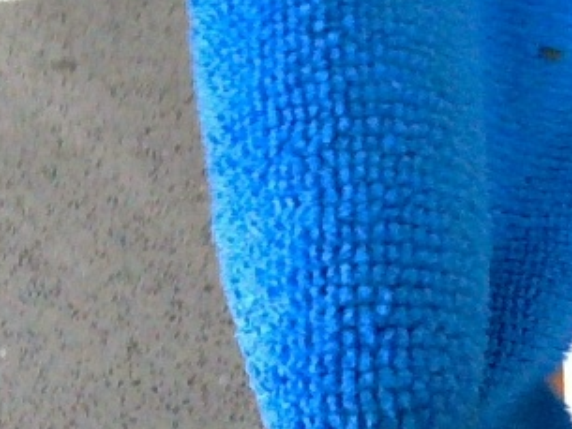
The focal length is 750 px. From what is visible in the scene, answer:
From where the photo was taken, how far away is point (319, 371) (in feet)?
0.222

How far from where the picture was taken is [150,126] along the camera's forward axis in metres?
0.340

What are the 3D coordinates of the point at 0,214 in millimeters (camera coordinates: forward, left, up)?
(339, 129, 0)

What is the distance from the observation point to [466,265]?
7.3cm

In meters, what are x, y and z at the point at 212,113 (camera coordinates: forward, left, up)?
(0.082, 0.008, 0.011)

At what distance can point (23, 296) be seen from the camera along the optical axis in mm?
320

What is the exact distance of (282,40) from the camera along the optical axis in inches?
3.09

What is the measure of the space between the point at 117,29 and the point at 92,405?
7.09 inches

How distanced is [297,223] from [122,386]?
0.242 m

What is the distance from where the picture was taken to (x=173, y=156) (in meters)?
0.331

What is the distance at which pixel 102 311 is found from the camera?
1.014ft

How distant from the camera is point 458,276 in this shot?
0.072m

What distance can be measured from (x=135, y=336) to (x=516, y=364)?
215mm

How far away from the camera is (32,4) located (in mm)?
383

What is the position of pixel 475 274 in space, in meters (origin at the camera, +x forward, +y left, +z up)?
(0.074, -0.019, -0.006)

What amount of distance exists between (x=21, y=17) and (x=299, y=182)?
0.349 m

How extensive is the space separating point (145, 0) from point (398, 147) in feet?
1.053

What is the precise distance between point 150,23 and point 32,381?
175 mm
